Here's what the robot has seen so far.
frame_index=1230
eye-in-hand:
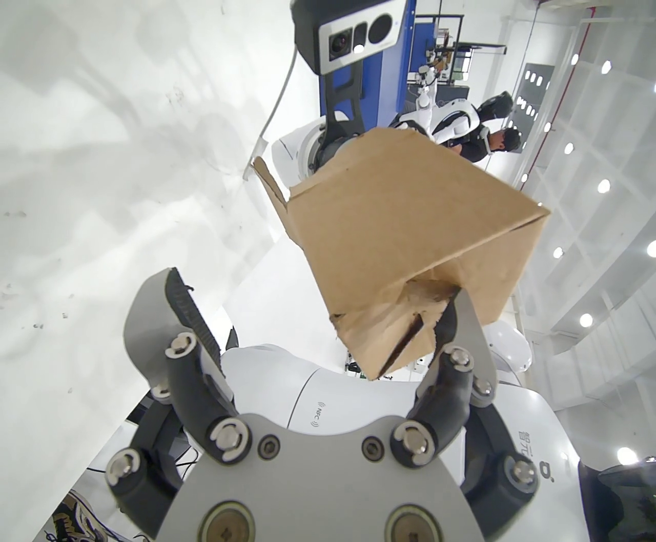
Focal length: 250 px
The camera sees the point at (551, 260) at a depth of 488.9 cm.
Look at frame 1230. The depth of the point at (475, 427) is 7.2 cm.
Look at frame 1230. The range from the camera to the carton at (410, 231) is 9.3 cm.
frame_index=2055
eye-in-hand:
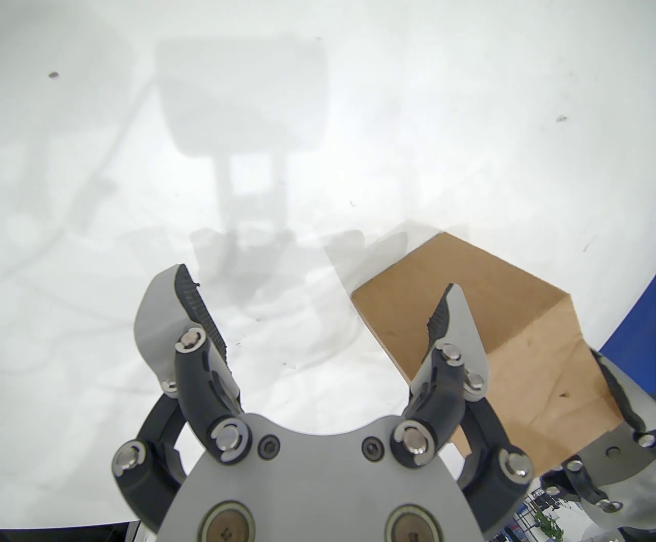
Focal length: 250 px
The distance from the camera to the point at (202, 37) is 8.8 cm.
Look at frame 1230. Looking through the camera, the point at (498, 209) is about 8.4 cm away.
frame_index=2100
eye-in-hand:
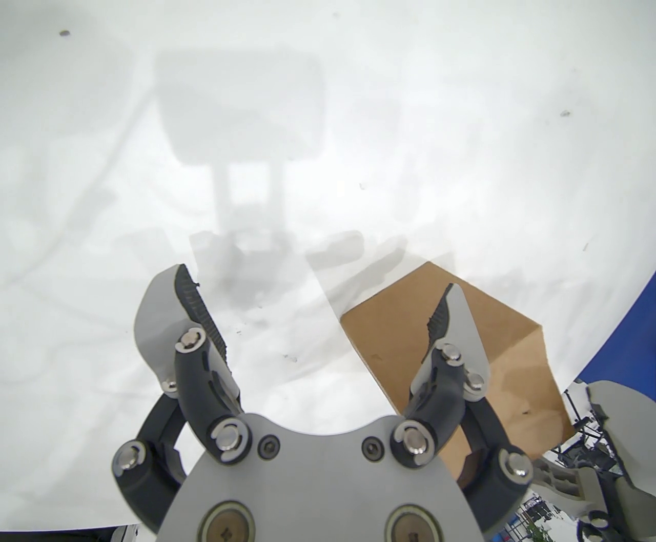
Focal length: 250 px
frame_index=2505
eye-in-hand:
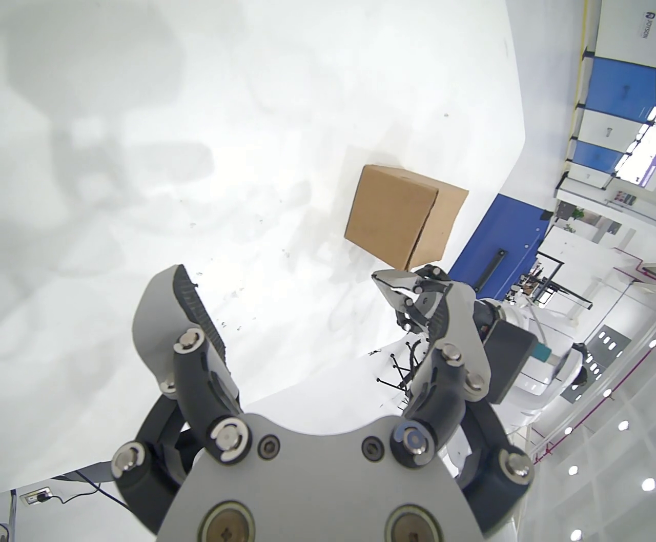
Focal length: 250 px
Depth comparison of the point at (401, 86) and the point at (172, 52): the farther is the point at (401, 86).
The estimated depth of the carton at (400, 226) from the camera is 23.6 cm.
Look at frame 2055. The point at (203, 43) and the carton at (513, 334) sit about 17.5 cm from each other.
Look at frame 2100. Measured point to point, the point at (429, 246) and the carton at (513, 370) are 9.0 cm apart.
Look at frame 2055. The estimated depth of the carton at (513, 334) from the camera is 10.4 cm.
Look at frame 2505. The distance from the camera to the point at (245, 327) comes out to 25.8 cm.
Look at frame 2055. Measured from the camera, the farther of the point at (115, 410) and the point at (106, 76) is the point at (115, 410).
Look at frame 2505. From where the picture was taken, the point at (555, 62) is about 218.2 cm away.
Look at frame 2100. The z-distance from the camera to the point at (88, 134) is 9.2 cm.
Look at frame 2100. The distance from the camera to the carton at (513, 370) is 11.6 cm.
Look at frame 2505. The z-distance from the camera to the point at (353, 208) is 26.6 cm.
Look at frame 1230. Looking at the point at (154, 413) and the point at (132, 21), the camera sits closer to the point at (154, 413).
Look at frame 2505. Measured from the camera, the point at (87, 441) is 20.0 cm away.
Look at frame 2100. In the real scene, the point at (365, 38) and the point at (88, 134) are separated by 12.5 cm, point to point.
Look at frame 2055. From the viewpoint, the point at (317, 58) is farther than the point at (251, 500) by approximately 5.4 cm.
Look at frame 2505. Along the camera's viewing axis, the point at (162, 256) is 16.5 cm out.
